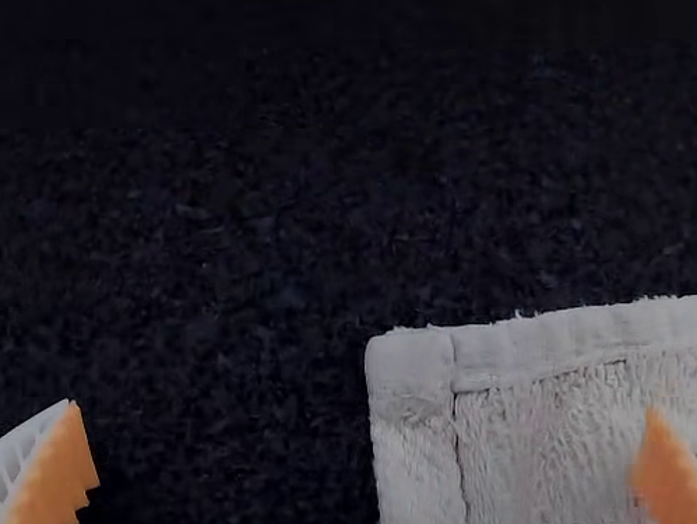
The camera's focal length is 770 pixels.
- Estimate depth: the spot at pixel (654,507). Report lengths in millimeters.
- 107mm.
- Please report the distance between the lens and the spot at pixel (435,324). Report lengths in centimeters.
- 12.6cm.
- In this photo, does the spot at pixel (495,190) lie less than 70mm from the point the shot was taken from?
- No.
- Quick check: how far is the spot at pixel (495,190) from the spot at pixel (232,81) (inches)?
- 2.2in.
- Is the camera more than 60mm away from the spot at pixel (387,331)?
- Yes.
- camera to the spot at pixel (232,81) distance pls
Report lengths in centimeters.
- 14.7cm.
